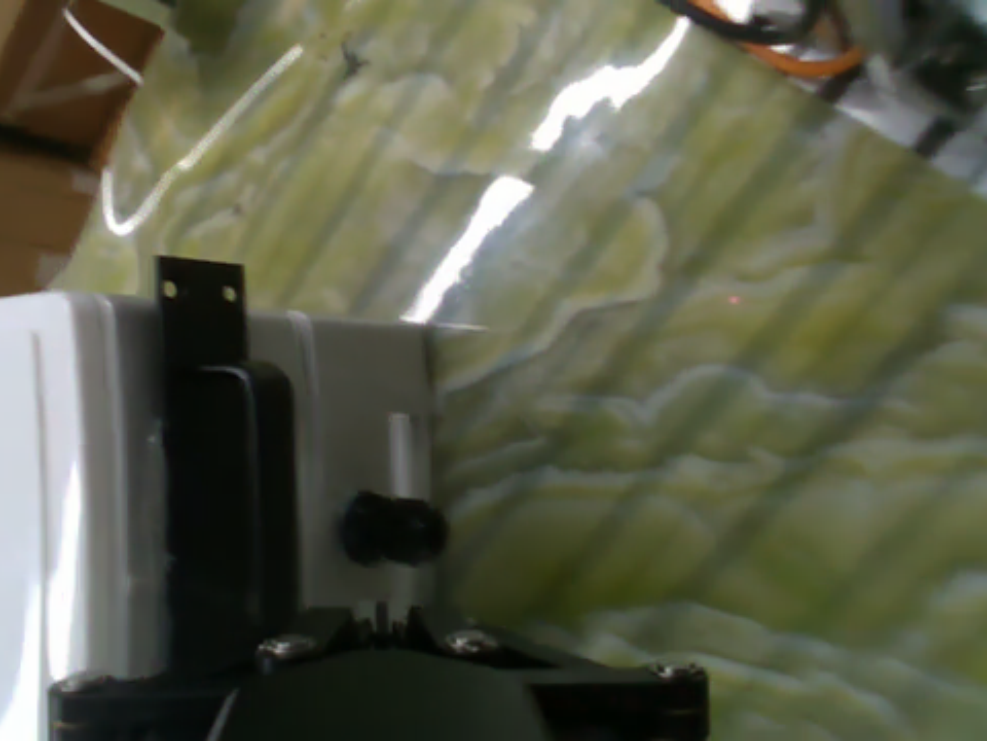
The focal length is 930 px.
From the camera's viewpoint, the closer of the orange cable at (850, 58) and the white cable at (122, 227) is the orange cable.
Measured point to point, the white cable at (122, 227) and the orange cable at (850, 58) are 0.380 m apart.
